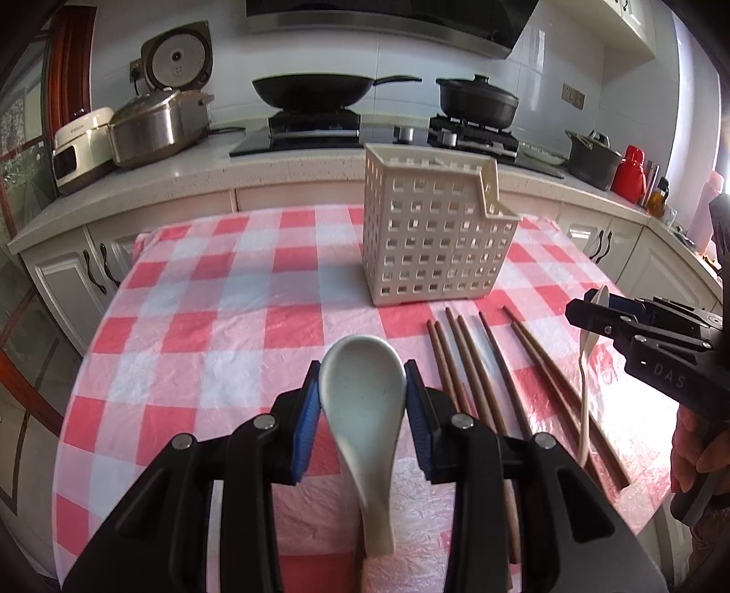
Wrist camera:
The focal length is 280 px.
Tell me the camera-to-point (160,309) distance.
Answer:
10.5 inches.
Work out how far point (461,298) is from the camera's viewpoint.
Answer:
12.2 inches.
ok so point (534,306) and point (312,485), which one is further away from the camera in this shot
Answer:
Point (534,306).
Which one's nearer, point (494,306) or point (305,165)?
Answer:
Point (494,306).
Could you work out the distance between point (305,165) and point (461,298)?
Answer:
12.3 inches.
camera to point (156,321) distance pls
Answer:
10.0 inches.
